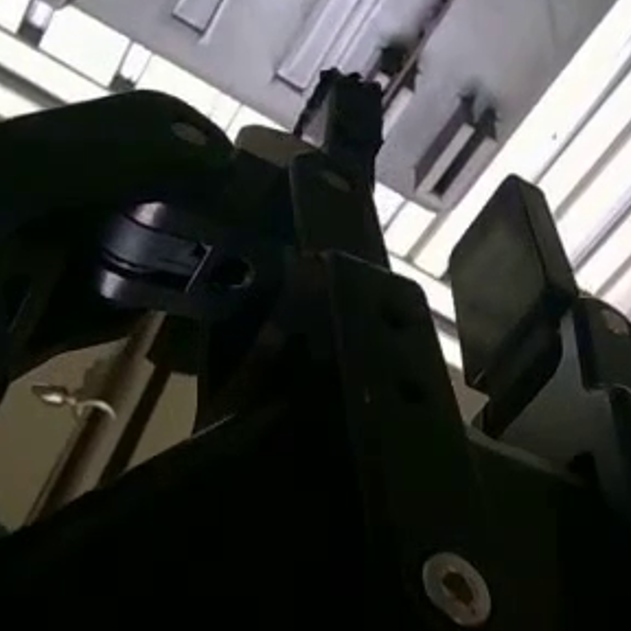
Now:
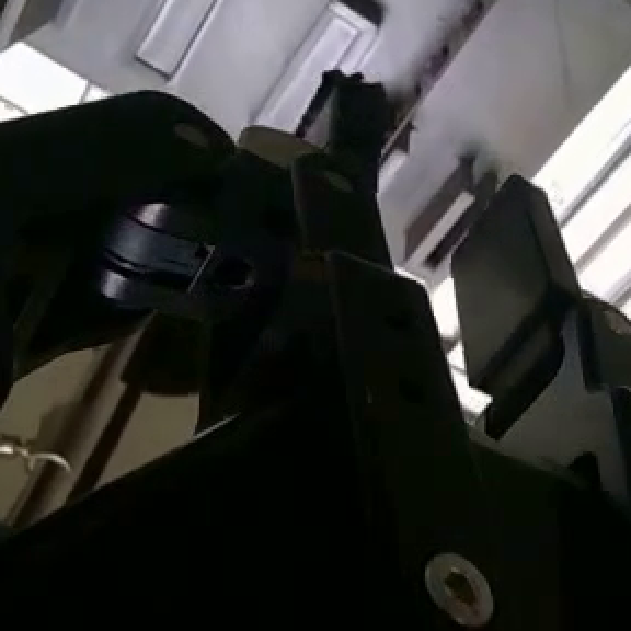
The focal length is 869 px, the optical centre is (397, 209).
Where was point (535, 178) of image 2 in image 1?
[530, 114]
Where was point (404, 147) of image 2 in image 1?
[410, 87]
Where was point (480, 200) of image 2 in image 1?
[480, 133]
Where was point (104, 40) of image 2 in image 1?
[144, 1]
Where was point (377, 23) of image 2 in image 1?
out of view
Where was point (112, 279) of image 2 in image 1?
on the gripper
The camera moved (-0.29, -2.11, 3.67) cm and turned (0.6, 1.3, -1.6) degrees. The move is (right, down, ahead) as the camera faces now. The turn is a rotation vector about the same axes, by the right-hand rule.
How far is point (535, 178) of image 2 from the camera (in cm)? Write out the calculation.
In image 1: (530, 114)
Lens distortion: small
With the camera's turn undone = (530, 114) rotated by (-0.6, -1.3, 1.6) degrees = (512, 127)
Parallax in y = 127 - 178 = -51 px
Pixels from centre = 127 - 209 = -82 px
Depth = (focal length × move down - pixels from centre × move ahead) / parallax = (869 × (-2.11) - (-82) × 3.67) / (-51) = (-1833.59 - (-300.94)) / (-51) = -1532.65 / (-51) = 30.1 cm
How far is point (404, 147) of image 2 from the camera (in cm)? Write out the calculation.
In image 1: (410, 87)
Lens distortion: small
With the camera's turn undone = (410, 87) rotated by (-0.6, -1.3, 1.6) degrees = (394, 96)
Parallax in y = 96 - 147 = -51 px
Pixels from centre = 96 - 209 = -113 px
Depth = (focal length × move down - pixels from centre × move ahead) / parallax = (869 × (-2.11) - (-113) × 3.67) / (-51) = (-1833.59 - (-414.71)) / (-51) = -1418.88 / (-51) = 27.8 cm
